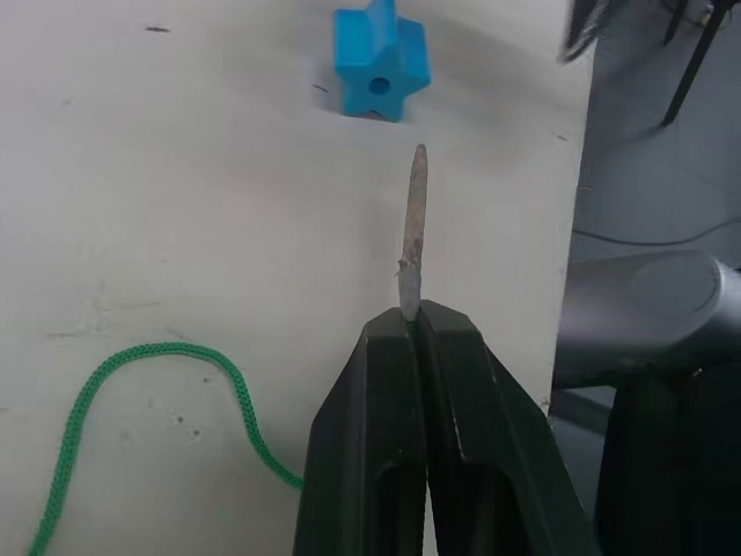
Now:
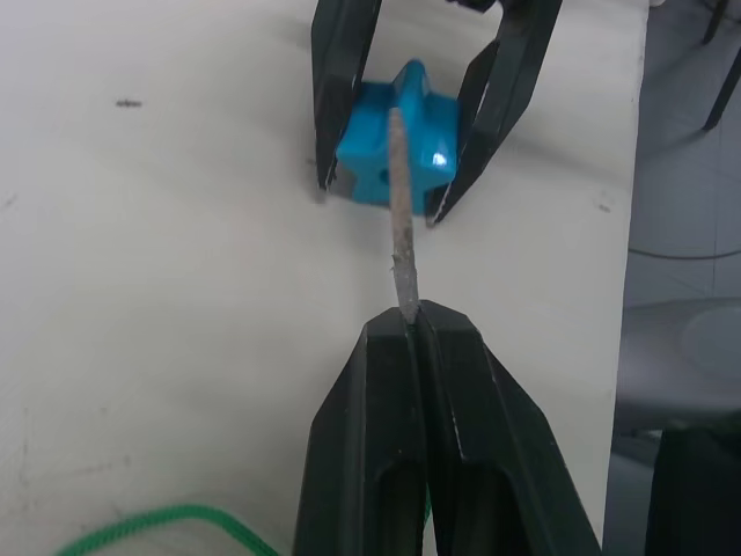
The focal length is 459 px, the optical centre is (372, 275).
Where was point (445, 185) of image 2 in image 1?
moved
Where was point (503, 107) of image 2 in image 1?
moved
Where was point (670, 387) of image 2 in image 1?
[619, 328]
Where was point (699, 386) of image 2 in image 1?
[643, 326]
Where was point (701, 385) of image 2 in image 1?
[644, 325]
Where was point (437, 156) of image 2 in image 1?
moved
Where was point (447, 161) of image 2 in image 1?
moved
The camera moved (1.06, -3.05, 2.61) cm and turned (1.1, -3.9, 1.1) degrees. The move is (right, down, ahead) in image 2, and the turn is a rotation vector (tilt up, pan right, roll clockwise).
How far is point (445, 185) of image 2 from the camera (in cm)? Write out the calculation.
Same point in image 1: it moved, so can't triangulate
Estimated depth ~ 13.5 cm
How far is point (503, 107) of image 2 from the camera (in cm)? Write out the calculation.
Same point in image 1: it moved, so can't triangulate
Estimated depth ~ 12.4 cm
